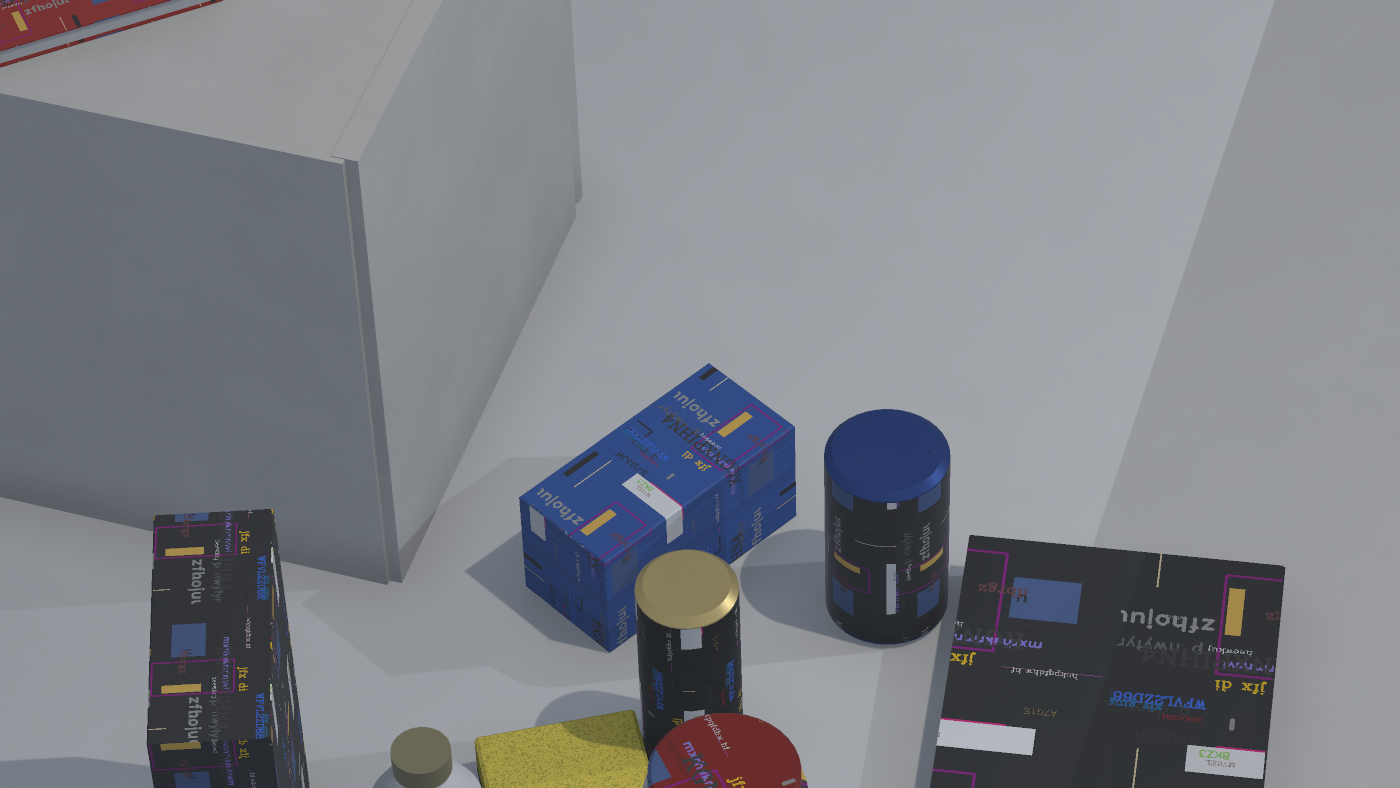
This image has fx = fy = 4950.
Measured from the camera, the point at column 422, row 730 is 2.45 metres away.
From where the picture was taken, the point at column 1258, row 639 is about 2.61 metres away.
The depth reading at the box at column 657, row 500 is 2.63 metres.
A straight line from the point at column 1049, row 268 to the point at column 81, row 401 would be 0.57 metres long.
